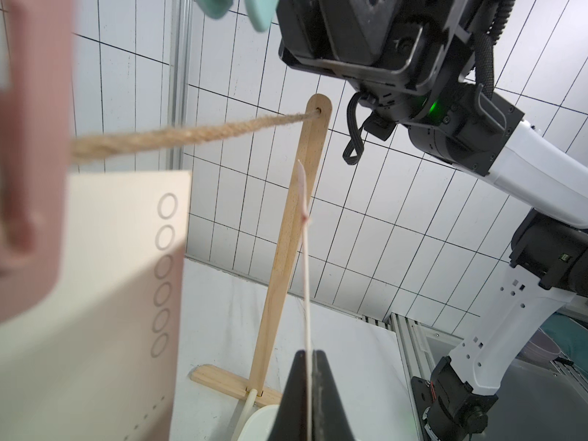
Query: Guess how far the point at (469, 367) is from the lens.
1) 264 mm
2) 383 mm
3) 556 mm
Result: 2)
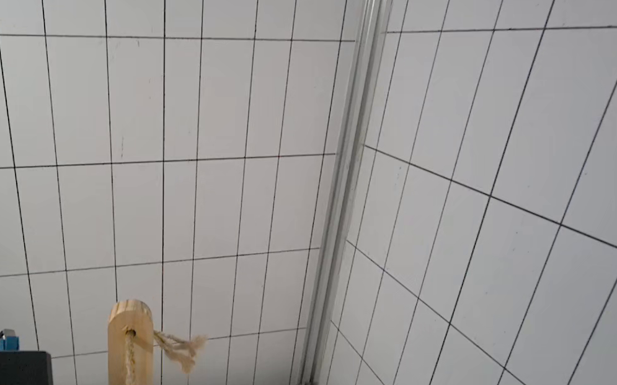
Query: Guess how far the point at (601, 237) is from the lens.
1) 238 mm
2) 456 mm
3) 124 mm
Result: 2)
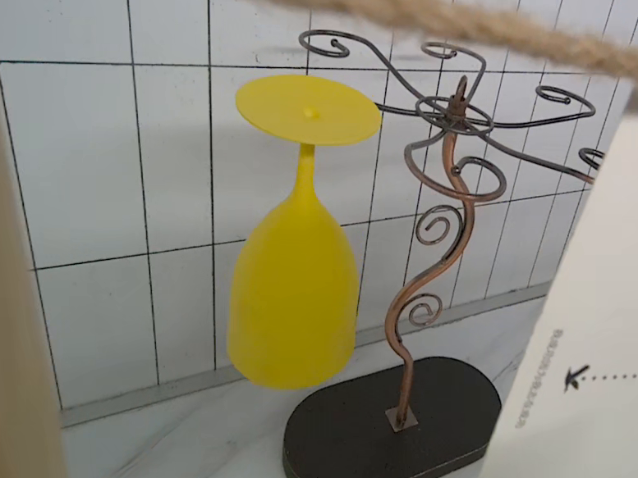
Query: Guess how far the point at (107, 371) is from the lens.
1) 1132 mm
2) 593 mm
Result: 2)
